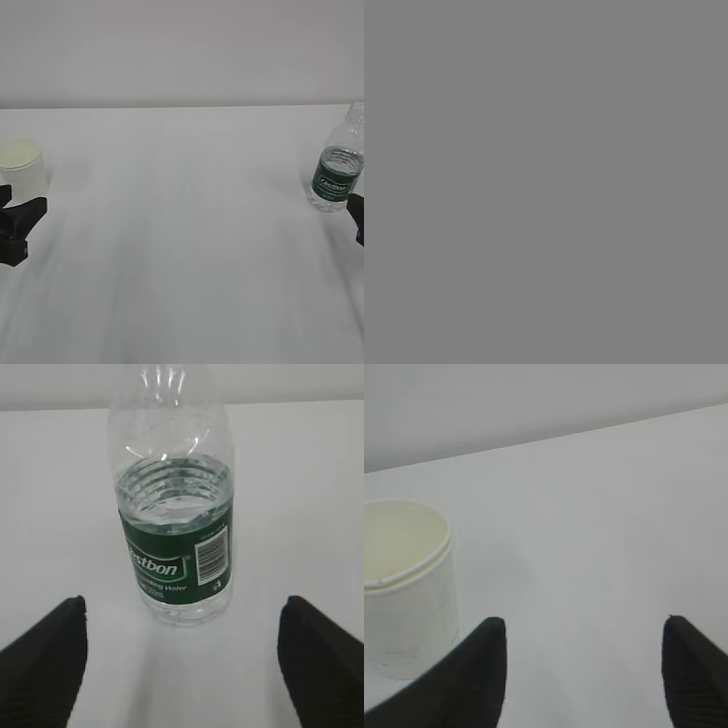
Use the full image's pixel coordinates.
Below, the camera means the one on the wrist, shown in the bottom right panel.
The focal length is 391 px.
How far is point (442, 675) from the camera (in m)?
0.082
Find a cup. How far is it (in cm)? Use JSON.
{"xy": [389, 591], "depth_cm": 17.5}
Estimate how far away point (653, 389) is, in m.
0.544
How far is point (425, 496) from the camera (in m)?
0.386
